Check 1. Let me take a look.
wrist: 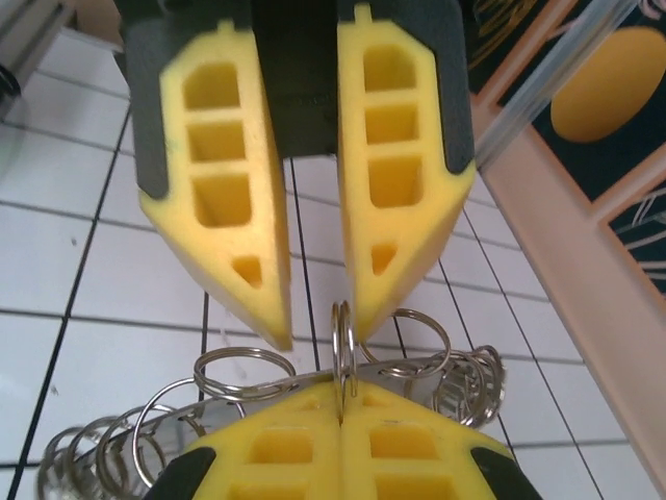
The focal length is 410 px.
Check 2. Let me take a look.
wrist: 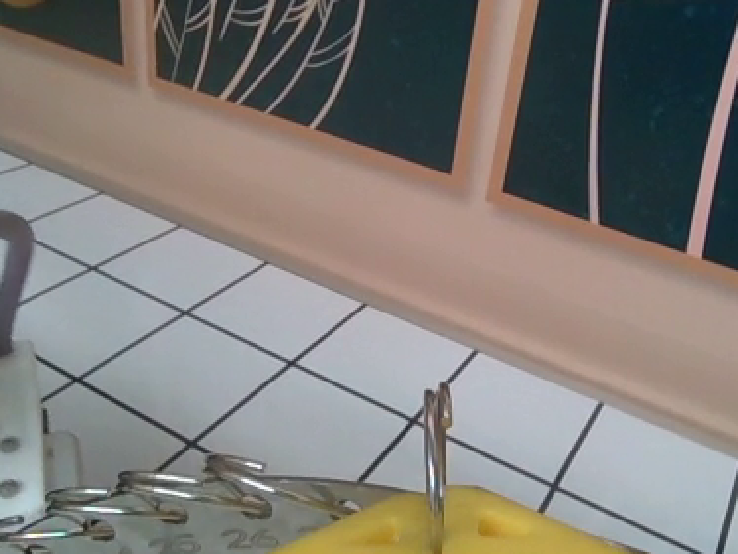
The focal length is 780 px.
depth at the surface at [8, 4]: 79 centimeters
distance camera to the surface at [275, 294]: 63 centimeters
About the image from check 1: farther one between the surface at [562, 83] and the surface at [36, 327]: the surface at [562, 83]
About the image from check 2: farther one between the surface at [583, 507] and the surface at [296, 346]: the surface at [296, 346]
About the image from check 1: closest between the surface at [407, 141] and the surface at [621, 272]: the surface at [407, 141]
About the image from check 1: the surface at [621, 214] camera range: 58 centimeters
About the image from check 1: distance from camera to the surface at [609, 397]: 54 centimeters
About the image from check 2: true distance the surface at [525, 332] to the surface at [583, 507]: 18 centimeters
